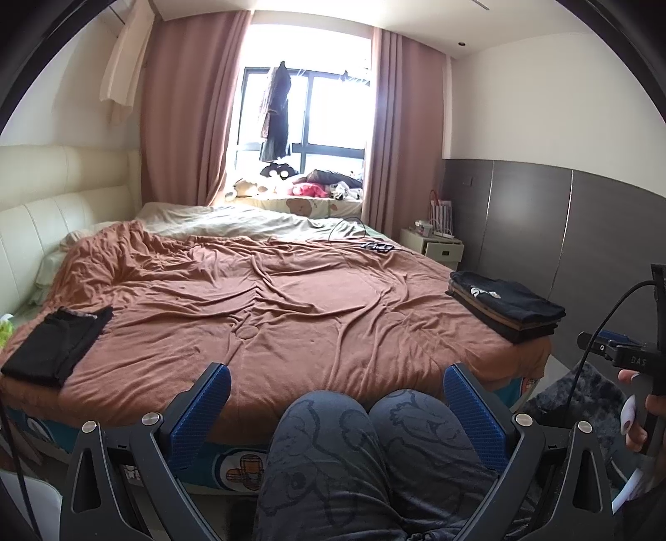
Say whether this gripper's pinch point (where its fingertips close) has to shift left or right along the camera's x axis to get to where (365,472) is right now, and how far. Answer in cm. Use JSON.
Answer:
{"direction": "right", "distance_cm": 3.3}

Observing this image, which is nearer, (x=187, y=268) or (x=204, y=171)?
(x=187, y=268)

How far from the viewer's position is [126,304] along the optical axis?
59.5cm

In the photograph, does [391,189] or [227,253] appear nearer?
[227,253]

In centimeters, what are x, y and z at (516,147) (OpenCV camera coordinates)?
(131.9, -103.3, 130.7)

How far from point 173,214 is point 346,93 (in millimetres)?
2389

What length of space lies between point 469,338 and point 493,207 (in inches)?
60.98

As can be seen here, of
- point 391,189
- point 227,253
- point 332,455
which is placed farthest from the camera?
point 391,189

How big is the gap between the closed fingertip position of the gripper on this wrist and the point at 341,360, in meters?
0.367

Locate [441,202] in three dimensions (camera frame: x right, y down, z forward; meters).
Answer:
(0.900, -0.734, 1.976)

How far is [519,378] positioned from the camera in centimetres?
62.1

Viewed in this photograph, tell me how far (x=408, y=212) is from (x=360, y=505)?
85.78 inches

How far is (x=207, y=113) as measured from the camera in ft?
4.545

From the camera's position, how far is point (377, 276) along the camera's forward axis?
954 millimetres

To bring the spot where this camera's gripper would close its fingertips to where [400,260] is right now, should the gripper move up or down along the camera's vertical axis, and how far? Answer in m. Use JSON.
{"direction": "up", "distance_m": 0.159}

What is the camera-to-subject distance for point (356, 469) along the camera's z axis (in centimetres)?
22.6

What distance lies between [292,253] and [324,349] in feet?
2.003

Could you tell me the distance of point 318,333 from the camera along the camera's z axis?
1.857 ft

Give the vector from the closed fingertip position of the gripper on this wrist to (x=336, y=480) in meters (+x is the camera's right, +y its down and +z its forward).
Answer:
(0.002, 0.158, 0.077)

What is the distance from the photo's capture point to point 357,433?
0.271 metres

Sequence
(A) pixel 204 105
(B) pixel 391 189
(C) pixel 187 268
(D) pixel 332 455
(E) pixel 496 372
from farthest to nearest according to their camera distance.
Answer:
(B) pixel 391 189
(A) pixel 204 105
(C) pixel 187 268
(E) pixel 496 372
(D) pixel 332 455

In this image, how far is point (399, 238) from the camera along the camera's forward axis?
2.149m

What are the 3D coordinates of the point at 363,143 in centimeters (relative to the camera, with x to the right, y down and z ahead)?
(33.1, -173.2, 269.7)

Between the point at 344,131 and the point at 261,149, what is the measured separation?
3.575 feet

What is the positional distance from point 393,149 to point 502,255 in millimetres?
1192

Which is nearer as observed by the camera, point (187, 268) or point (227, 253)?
point (187, 268)

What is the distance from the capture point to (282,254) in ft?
3.340
